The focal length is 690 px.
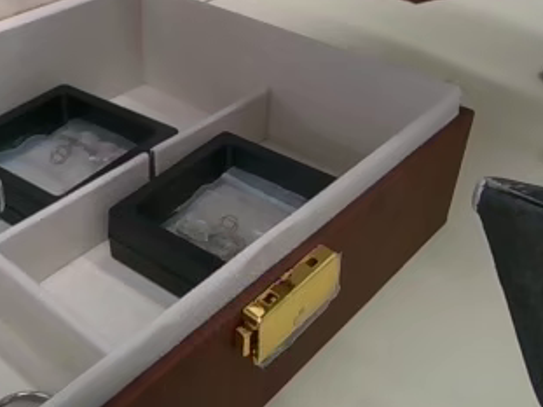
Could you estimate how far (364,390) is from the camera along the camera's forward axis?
0.210 metres

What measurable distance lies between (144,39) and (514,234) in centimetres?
26.0

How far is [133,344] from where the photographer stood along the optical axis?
143mm

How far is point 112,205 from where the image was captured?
24.2 centimetres

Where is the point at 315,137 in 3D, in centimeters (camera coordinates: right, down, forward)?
(1.7, -2.7, 28.2)

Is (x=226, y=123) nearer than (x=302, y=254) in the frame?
No

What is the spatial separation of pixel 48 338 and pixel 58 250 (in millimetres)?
45

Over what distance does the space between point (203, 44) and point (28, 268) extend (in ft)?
0.430

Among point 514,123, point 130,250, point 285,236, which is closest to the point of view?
point 285,236

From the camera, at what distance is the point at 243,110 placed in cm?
28.1

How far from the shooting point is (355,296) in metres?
0.226

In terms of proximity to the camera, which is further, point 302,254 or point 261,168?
point 261,168

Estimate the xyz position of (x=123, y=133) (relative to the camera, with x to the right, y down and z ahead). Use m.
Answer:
(-0.063, -0.029, 0.285)

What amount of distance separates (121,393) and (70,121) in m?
0.176

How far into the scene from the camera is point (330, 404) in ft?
0.674

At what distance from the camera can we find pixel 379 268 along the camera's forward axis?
0.765 ft

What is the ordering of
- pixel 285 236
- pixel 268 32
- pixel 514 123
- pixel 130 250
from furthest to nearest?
pixel 514 123
pixel 268 32
pixel 130 250
pixel 285 236

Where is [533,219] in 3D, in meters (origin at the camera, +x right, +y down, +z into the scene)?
(0.031, 0.002, 0.088)

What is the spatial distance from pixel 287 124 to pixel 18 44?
11.6 centimetres

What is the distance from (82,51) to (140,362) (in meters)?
0.192

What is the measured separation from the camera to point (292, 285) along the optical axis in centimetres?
17.3

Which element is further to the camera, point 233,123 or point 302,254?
point 233,123

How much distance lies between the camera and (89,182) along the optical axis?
0.792ft
